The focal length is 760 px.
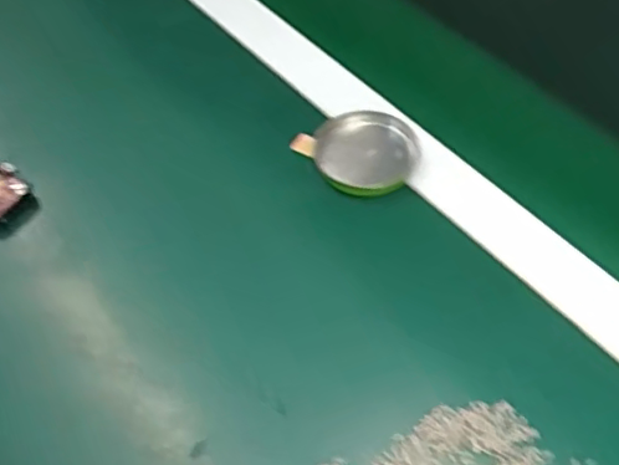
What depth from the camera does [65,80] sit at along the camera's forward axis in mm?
695

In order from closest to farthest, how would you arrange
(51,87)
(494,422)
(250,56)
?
(494,422) < (250,56) < (51,87)

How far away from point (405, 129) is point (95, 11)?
12.18 inches

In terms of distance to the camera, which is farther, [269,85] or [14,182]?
[269,85]

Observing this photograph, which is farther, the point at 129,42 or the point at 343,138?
the point at 129,42

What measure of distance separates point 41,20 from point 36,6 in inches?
0.48

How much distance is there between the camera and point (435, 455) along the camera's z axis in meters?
0.375

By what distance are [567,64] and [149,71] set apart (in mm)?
613

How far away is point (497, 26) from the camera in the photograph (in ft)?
3.339

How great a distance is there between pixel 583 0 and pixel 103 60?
584mm

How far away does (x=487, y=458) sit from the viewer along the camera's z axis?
371 millimetres

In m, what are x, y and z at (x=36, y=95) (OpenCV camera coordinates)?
(-0.257, -0.130, 0.717)

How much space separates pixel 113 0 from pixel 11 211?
0.241m

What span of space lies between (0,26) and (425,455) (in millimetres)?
536

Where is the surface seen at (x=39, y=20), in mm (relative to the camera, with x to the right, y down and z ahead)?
(-237, -186, 665)

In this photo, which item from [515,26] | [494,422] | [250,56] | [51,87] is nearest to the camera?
[494,422]

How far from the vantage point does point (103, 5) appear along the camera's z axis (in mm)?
632

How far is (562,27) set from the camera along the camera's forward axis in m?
0.960

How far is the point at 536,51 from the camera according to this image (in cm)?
101.5

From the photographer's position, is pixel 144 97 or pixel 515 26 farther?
pixel 515 26

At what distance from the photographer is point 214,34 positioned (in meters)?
0.584

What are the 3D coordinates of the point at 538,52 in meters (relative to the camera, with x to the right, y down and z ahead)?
(0.309, -0.242, 1.015)

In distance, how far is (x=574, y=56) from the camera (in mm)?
1000
